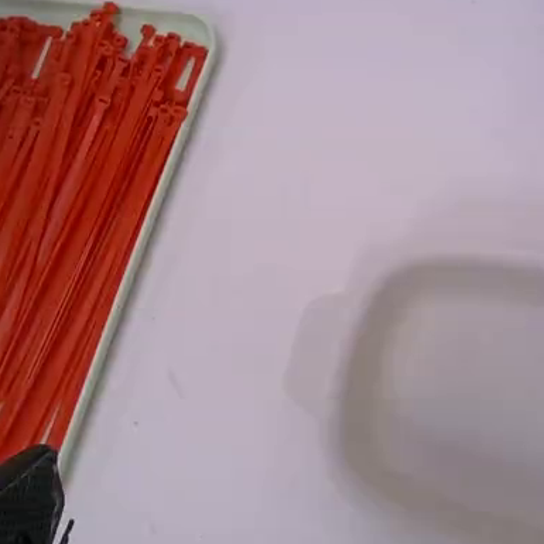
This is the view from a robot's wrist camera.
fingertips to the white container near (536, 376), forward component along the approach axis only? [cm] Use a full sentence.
The along-axis distance from the fingertips to the white container near (536, 376) works out to 17.1 cm.
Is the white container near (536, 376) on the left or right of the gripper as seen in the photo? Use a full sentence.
To bring the tool in line with the white container near (536, 376), nudge it right.
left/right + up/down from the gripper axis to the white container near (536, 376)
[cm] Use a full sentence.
The sideways and vertical offset from the gripper's axis to the white container near (536, 376) is 11.2 cm to the right and 10.8 cm down.
